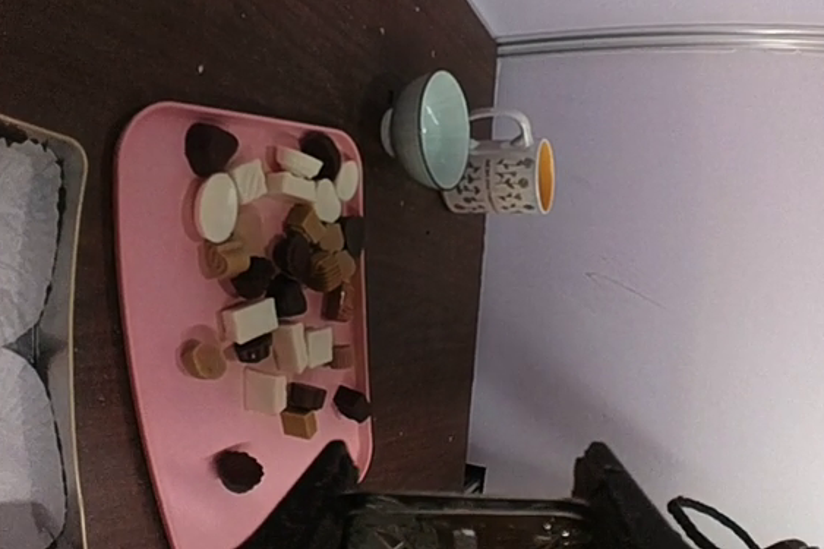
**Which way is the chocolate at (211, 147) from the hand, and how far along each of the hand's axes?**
left 14.3cm, up 1.7cm and forward 18.1cm

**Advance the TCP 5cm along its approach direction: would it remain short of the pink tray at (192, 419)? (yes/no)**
yes

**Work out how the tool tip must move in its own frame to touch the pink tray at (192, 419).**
left 16.2cm, down 12.7cm and forward 11.0cm

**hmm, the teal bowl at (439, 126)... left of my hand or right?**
left

